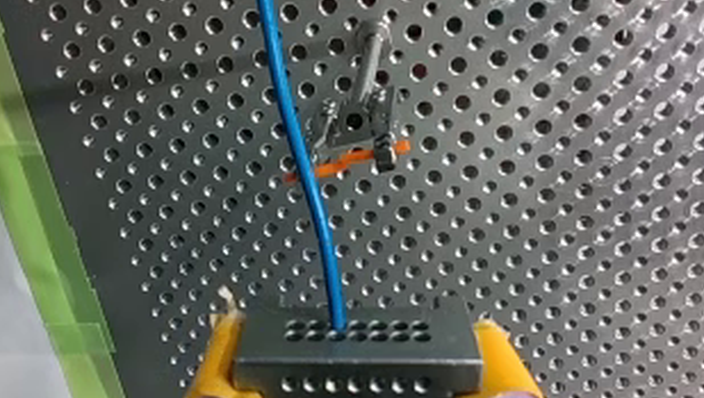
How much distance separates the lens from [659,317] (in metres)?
0.412

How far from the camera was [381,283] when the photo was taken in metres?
0.418

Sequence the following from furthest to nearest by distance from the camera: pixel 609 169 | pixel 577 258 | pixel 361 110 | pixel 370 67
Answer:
pixel 577 258
pixel 609 169
pixel 370 67
pixel 361 110

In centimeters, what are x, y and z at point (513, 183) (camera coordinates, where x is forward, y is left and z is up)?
(38.2, -9.0, 0.9)

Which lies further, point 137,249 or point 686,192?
point 137,249

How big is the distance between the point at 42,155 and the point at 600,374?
1.202 ft

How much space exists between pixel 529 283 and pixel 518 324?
31 millimetres

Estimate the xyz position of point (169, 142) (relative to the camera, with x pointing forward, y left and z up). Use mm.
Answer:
(389, 103, 32)

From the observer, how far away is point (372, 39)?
0.338 meters

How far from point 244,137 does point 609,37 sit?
7.74 inches

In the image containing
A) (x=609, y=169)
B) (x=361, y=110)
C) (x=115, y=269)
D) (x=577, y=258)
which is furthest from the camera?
(x=115, y=269)

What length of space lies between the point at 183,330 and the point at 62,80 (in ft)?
0.567

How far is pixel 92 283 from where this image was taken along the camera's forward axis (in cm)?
43.8

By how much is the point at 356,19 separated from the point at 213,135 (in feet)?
0.341

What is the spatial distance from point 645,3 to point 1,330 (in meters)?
0.443

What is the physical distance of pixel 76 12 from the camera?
0.362 metres

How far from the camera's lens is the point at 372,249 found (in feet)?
1.349

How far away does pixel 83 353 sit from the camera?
18.32 inches

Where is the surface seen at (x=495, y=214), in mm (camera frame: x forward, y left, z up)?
(396, -83, -9)

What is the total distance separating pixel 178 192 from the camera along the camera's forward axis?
0.407m

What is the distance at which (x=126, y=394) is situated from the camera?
1.572ft

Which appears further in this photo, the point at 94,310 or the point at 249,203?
the point at 94,310

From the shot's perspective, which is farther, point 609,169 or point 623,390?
point 623,390
